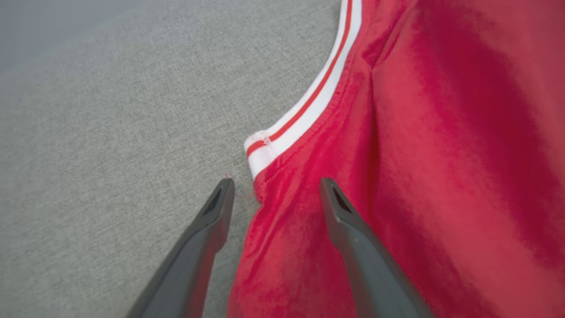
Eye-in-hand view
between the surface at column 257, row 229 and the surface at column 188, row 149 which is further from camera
the surface at column 188, row 149

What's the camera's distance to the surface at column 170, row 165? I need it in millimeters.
124 mm

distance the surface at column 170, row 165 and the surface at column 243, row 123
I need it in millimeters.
48 mm

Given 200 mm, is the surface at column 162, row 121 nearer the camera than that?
yep

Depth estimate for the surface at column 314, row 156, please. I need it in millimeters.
111 mm

